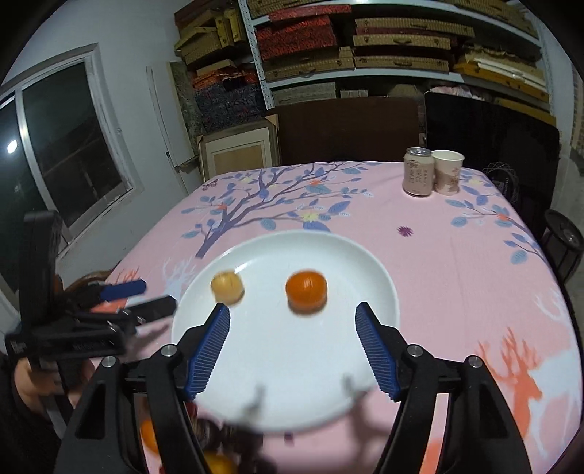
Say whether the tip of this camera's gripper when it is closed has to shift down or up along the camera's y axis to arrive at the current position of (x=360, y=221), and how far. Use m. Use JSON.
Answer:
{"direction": "up", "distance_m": 0.084}

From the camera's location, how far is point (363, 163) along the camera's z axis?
0.556 m

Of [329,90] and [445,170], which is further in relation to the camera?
[329,90]

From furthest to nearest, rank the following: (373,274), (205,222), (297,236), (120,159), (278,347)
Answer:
(120,159) > (205,222) > (297,236) > (373,274) > (278,347)

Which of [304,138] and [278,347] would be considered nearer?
[278,347]

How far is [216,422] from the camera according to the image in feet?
0.534

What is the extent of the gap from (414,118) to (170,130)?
5.155 feet

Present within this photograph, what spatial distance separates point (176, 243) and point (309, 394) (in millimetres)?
398

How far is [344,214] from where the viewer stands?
0.402 m

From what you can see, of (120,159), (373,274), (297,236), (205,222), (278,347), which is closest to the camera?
(278,347)

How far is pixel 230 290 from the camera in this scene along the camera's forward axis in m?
0.269

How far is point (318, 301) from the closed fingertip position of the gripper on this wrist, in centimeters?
10.8

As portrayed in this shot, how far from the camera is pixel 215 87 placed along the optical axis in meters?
1.258

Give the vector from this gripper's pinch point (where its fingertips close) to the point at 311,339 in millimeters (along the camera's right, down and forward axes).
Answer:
(18, 60, 96)

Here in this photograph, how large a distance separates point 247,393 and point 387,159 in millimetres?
1297

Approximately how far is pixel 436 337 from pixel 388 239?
0.175 meters

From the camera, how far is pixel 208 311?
0.275 metres

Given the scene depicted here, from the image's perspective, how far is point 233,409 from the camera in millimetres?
162

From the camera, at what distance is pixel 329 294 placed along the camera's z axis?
0.867 ft

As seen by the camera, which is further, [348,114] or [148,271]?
[348,114]

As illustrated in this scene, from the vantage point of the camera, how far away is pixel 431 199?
0.391 m

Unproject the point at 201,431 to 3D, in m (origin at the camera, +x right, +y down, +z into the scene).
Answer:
(-0.087, 0.173, 0.146)

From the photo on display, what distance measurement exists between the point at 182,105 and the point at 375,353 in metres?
1.840

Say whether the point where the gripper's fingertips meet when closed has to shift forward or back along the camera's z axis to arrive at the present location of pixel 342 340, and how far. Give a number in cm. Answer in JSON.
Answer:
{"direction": "forward", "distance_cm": 8.8}

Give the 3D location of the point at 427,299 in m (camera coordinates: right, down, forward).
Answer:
(0.162, 0.062, 0.233)

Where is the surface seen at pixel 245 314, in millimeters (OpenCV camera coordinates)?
(-60, 82, 266)

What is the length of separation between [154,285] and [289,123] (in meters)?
1.218
